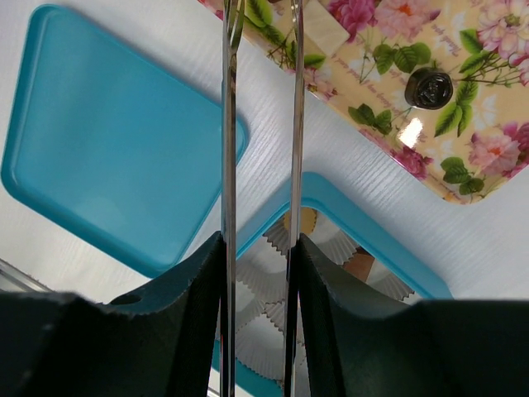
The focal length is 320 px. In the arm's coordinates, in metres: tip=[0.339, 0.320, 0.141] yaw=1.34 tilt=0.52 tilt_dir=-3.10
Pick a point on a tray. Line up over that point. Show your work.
Tray: pixel (112, 153)
Going straight down, the gripper lands at: (285, 165)
Offset right in the picture ≈ -0.152 m
Offset up in the picture ≈ 0.004 m
Picture right, in the arm's axes = (cos(yaw), sin(yaw)) = (cos(1.34), sin(1.34)) = (0.229, 0.973)
Picture up, in the arm's axes = (-sin(yaw), cos(yaw)) = (-0.973, 0.229)
Move = offset right * picture right + offset up * picture up = -0.152 * (0.229, 0.973) + 0.004 * (-0.973, 0.229) = (-0.039, -0.147) m
New position = tip + move = (0.339, 0.320) + (-0.039, -0.147) = (0.300, 0.173) m
Distance to move = sqrt((-0.039)^2 + (-0.147)^2) = 0.152 m
Lined up already (within 0.02 m)? 0.152 >= 0.02, so no
